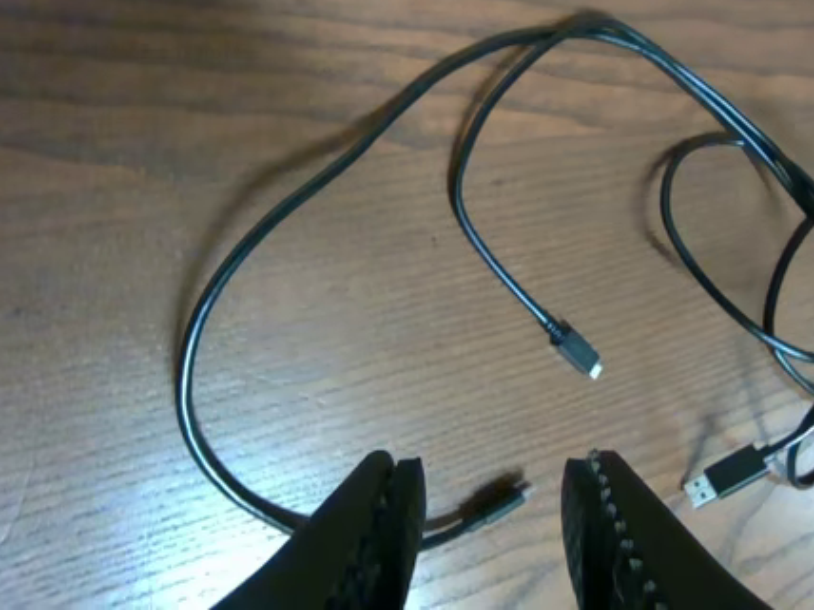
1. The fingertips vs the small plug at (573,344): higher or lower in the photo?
Lower
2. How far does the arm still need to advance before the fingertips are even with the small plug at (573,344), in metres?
0.154 m
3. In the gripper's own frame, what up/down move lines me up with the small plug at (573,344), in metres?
Down: 0.074 m
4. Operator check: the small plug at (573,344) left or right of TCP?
Right
